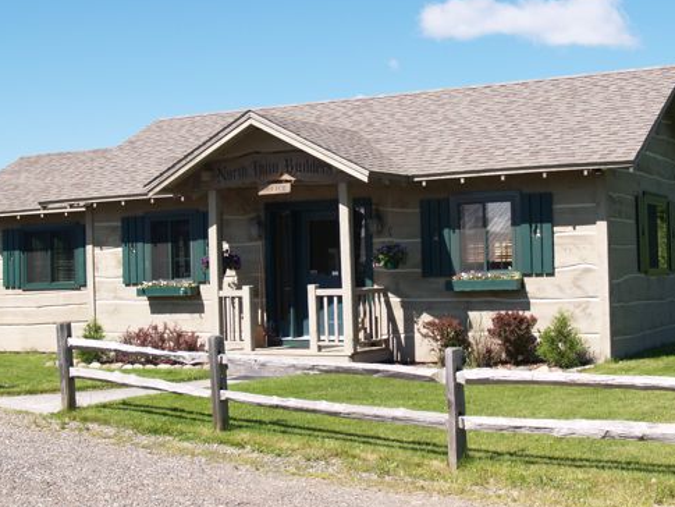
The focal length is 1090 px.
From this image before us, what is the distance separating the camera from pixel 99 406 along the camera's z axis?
13.1m

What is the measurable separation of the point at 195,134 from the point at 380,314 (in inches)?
273

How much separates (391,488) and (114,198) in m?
12.1

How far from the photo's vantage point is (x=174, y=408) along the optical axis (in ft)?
41.6

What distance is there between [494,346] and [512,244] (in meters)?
1.58

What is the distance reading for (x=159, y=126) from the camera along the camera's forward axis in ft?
77.5

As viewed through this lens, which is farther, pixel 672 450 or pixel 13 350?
pixel 13 350

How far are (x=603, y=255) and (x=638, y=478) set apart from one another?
801 cm

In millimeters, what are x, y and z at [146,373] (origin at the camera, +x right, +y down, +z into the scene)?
(-2936, 1854, 16889)

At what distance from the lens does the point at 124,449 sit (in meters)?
10.6

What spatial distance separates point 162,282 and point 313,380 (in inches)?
206

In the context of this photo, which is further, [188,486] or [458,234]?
[458,234]

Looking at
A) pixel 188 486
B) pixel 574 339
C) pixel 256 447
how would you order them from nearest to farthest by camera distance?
pixel 188 486 → pixel 256 447 → pixel 574 339

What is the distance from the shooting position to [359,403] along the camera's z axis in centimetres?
1292

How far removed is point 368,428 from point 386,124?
9.61 m

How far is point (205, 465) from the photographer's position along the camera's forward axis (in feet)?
31.7

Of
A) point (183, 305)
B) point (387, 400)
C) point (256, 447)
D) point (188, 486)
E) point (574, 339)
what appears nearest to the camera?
point (188, 486)

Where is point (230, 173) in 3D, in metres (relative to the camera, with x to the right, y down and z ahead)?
(-1.70, -1.27, 17.42)

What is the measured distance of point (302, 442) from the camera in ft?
34.1

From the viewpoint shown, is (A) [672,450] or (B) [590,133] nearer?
(A) [672,450]

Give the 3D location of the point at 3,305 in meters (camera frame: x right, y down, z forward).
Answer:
(-6.87, 1.07, 22.61)

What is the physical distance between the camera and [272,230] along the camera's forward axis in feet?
61.9

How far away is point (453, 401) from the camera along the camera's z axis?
905 centimetres
